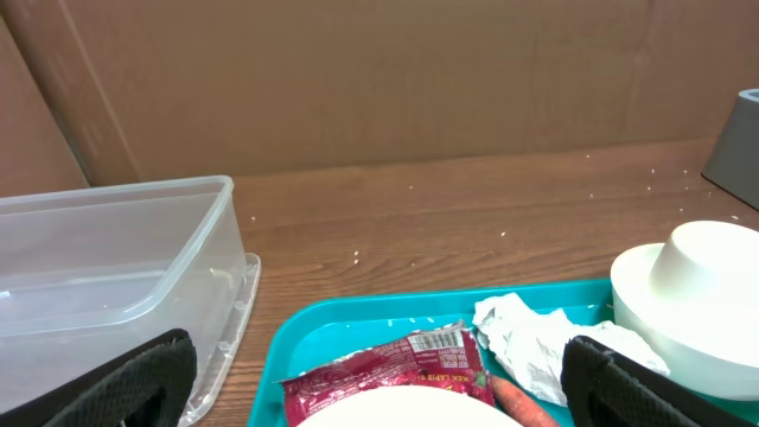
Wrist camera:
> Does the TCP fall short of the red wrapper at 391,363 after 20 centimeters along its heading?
No
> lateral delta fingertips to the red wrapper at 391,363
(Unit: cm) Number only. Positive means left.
-0.8
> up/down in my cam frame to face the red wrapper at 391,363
down
